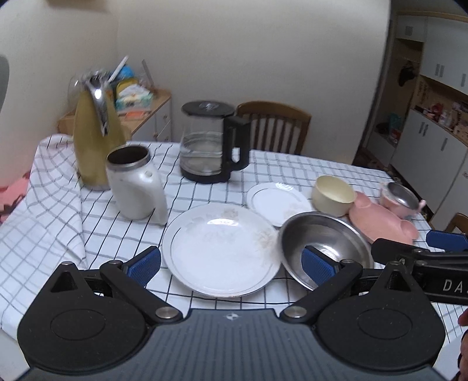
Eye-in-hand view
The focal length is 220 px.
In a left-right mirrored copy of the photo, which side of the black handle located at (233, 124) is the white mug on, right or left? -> right
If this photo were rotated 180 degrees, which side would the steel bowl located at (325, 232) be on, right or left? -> left
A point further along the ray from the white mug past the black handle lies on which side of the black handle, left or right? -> right
